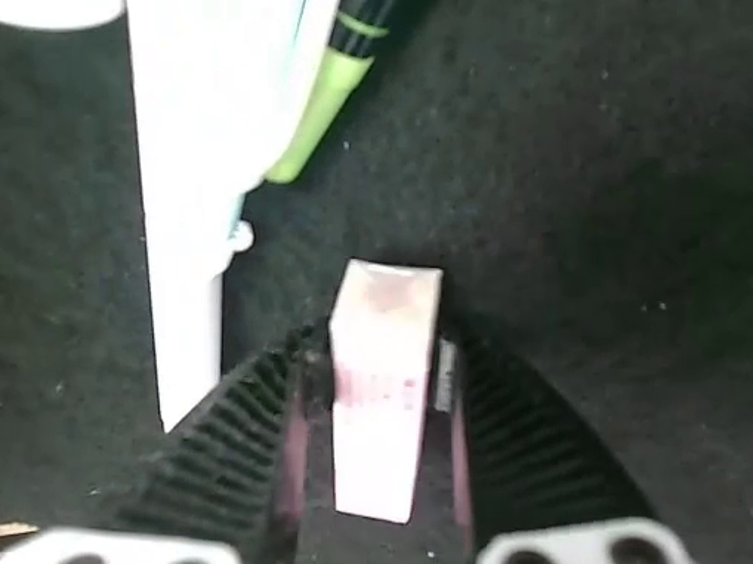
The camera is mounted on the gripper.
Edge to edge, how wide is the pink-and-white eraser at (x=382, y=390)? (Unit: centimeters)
1.7

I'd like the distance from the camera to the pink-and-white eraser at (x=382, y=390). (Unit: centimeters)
12.2

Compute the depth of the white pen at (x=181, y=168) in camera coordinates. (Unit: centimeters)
10.6

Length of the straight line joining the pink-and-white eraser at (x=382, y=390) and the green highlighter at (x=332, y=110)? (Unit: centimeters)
5.2

